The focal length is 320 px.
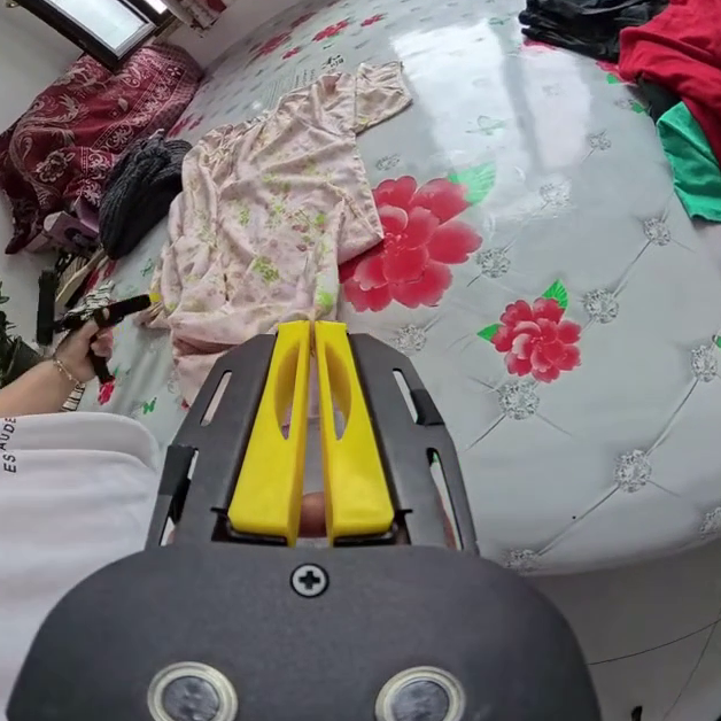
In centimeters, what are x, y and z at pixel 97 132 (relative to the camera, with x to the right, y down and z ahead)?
(-92.7, -83.2, 71.5)

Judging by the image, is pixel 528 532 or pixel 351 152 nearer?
pixel 528 532

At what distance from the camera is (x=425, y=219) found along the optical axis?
0.330 meters

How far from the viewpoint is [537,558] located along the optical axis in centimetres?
20.5

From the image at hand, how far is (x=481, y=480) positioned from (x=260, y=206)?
49.0 centimetres

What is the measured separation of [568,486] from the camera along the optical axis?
207 mm

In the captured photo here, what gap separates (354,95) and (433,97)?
172mm

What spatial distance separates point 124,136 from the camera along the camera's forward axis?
2.629 feet

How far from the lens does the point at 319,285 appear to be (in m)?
0.339

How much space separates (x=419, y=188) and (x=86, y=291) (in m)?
1.007

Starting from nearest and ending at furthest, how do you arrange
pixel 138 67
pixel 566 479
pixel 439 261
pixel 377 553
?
pixel 377 553, pixel 566 479, pixel 439 261, pixel 138 67

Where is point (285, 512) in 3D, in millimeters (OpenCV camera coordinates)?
(-15, 32, 62)

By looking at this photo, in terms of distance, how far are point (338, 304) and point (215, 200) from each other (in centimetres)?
39.1

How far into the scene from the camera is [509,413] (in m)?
0.242

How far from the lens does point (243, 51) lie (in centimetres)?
95.3

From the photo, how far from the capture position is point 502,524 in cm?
21.9

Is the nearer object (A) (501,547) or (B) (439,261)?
(A) (501,547)

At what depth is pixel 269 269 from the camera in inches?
15.80

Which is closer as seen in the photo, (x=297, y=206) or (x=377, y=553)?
(x=377, y=553)

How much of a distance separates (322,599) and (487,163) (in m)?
0.407

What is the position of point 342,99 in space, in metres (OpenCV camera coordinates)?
(-0.012, -0.483, 0.481)

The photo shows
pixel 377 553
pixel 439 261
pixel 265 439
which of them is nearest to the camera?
pixel 377 553

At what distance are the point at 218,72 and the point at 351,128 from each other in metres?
1.226
